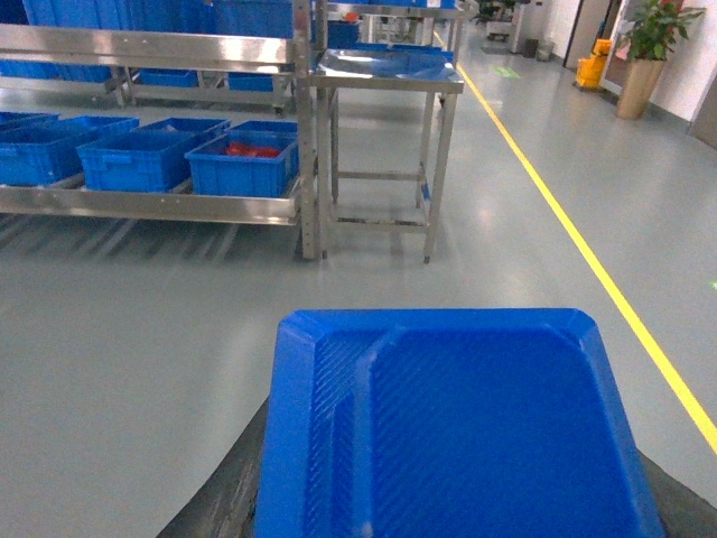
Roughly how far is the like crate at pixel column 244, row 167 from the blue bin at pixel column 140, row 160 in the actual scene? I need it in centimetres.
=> 39.9 cm
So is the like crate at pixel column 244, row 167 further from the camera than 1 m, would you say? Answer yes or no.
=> Yes
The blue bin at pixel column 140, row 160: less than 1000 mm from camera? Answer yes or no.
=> No
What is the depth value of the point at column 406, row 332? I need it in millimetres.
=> 68 mm
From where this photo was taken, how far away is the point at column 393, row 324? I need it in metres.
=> 0.070 m
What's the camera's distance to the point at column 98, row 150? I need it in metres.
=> 1.655 m
